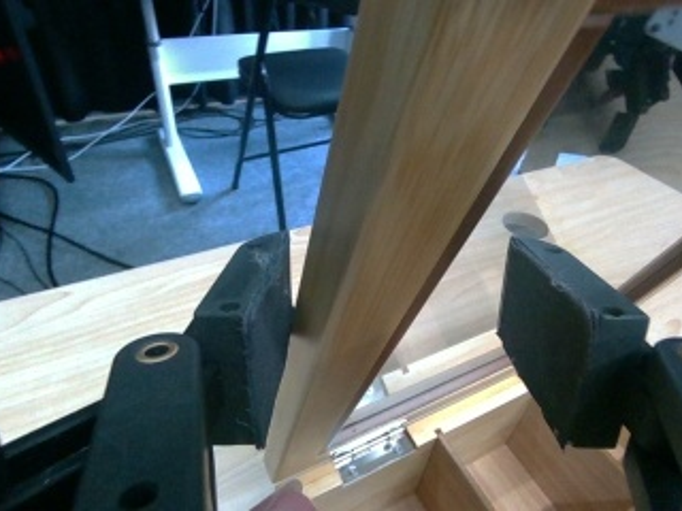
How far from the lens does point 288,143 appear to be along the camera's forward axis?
178.1 centimetres

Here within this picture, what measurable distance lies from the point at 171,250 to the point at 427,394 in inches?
48.00

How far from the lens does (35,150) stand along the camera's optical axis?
1.387 meters

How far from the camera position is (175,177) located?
5.042 ft

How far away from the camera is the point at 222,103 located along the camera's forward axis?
2000 mm

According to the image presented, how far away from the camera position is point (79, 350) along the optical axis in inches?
13.20

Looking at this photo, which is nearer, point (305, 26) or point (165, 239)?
point (165, 239)

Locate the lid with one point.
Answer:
[406, 203]

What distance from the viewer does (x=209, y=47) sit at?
1586 millimetres

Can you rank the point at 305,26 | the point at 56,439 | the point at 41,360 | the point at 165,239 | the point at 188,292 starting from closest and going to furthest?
1. the point at 56,439
2. the point at 41,360
3. the point at 188,292
4. the point at 165,239
5. the point at 305,26

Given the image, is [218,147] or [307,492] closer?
[307,492]

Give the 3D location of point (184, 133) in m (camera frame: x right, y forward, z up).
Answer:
(-0.618, 1.848, 0.485)

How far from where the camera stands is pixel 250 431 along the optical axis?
0.265 ft

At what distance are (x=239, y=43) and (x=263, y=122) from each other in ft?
1.093

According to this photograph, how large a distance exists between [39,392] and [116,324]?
6.6 cm

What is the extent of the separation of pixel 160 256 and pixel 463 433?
1210 mm

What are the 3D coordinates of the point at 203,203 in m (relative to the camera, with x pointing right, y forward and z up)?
(-0.440, 1.501, 0.168)

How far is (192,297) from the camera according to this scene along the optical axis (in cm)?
38.1
